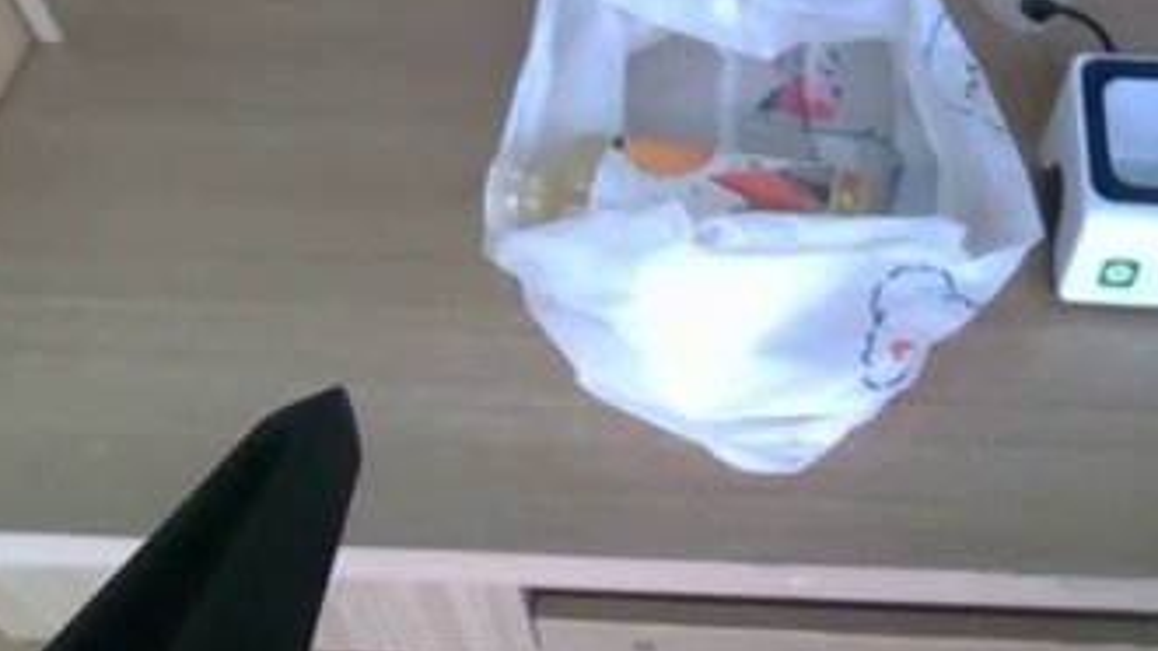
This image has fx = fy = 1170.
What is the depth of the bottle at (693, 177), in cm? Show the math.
True span ≈ 16.9 cm
Edges: (495, 184), (858, 172)
Span in the image = √((858 - 495)² + (184 - 172)²) = 363 px
Distance from the camera = focal length × true span / span in the image = 1170 × 16.9 / 363 = 54.5 cm
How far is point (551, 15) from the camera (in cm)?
57.6
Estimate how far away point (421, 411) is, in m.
0.53
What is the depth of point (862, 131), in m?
0.63
